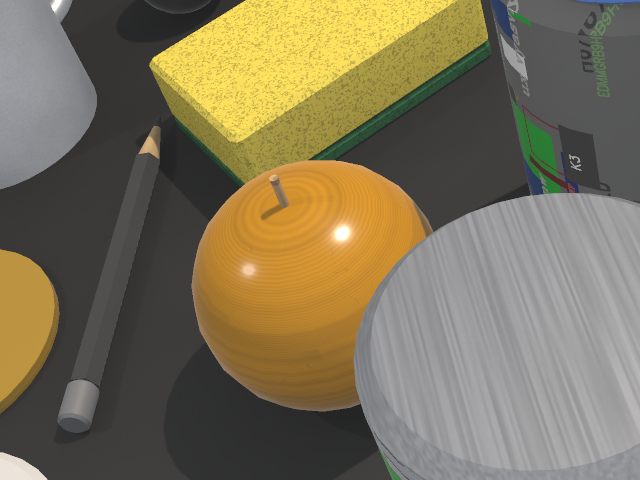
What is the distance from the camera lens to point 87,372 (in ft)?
1.21

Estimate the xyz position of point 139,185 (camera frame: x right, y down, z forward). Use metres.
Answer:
(-0.066, -0.020, 0.426)

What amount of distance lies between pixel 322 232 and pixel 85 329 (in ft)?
0.38

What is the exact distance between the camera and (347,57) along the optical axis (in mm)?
404

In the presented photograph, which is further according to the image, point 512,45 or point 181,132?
point 181,132

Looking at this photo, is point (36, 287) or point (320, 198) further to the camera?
point (36, 287)

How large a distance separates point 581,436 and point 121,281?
248 mm

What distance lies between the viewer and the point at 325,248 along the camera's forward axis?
0.30 m

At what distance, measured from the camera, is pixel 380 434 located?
190 mm

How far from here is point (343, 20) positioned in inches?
16.52

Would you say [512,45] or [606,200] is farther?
[512,45]

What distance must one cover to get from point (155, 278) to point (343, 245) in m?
0.12

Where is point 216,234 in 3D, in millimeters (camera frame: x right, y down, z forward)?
(-28, -2, 319)

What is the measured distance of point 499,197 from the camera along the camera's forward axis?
1.265 feet

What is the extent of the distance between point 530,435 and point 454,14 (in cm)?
26.2

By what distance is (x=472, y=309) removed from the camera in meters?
0.20

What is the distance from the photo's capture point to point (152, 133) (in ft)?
1.47
